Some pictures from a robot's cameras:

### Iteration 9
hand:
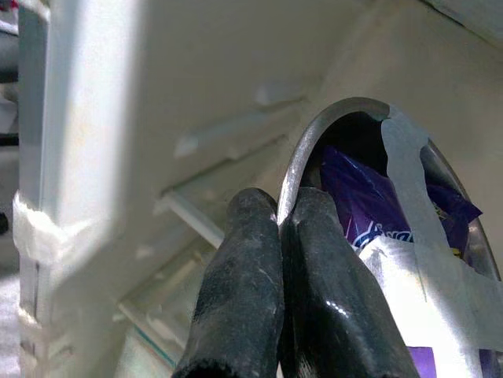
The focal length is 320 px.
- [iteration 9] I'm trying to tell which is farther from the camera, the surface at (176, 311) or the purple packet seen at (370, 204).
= surface at (176, 311)
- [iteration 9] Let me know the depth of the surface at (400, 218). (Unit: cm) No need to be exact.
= 12

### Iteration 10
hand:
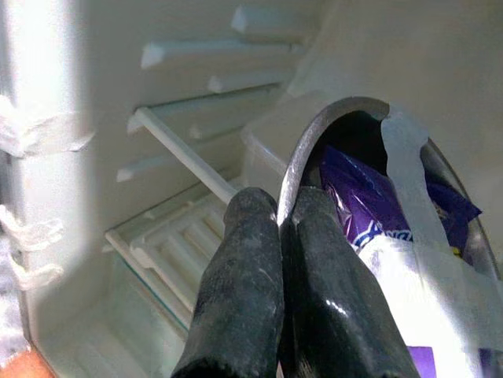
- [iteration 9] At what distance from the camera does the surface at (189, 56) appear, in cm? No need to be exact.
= 15
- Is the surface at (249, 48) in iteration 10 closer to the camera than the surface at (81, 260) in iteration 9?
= Nope.
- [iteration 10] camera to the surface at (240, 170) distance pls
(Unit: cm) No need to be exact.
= 48
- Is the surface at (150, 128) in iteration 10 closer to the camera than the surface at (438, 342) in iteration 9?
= Nope.
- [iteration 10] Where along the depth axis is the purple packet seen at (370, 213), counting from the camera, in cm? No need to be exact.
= 12
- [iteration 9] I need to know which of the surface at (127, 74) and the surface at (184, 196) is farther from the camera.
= surface at (184, 196)
